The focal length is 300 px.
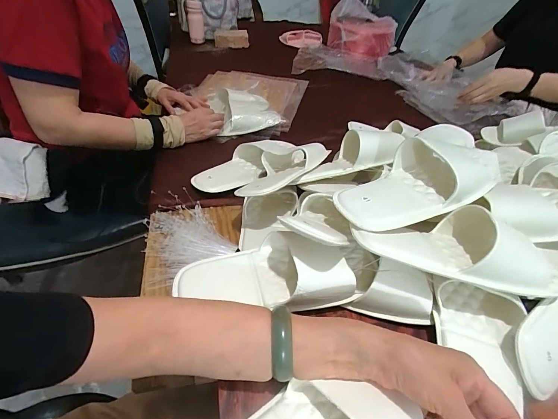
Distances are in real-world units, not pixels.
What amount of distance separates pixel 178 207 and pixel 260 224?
6.06 inches

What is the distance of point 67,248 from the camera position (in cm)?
71.1

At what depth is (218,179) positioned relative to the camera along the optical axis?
608mm

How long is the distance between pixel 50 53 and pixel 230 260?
1.725 ft

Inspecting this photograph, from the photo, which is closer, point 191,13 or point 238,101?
point 238,101

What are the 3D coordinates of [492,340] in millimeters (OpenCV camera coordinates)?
(238, 146, 329)

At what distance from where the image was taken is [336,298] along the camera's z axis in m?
0.35

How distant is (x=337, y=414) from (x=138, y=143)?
2.000 feet

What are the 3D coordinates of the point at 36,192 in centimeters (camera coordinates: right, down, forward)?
(-51.5, -3.6, 62.6)

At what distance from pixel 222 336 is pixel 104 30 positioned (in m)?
0.66

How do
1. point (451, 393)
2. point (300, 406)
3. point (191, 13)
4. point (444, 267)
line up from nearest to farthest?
point (451, 393), point (300, 406), point (444, 267), point (191, 13)

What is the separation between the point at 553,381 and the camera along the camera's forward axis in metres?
0.31

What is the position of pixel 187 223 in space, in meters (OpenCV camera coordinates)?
(-0.157, 0.024, 0.507)

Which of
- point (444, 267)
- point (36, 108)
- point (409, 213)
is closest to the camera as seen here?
point (444, 267)

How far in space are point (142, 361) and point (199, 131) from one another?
1.818 feet

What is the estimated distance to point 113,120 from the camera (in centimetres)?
59.5

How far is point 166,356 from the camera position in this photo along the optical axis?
0.26 meters

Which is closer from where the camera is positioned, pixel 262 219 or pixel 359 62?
pixel 262 219

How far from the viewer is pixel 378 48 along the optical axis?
1.43 m

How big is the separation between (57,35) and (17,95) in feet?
0.41

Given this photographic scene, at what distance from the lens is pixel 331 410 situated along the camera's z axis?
0.920 feet

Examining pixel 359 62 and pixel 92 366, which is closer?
pixel 92 366

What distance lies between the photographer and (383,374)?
10.05 inches
